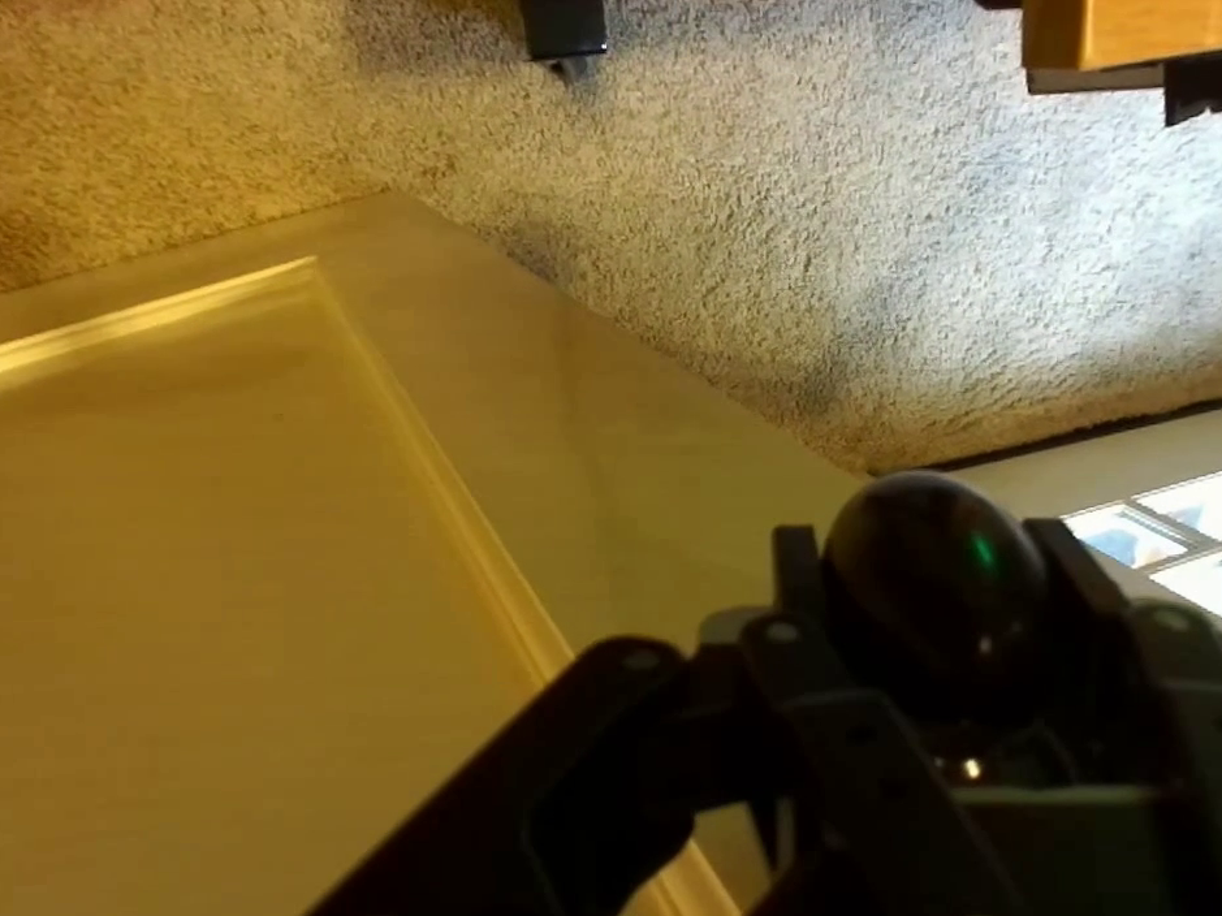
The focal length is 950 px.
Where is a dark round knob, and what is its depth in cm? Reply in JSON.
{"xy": [935, 574], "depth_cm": 14.1}
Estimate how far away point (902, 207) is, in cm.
122.3
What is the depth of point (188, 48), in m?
0.838
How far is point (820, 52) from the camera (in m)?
1.099
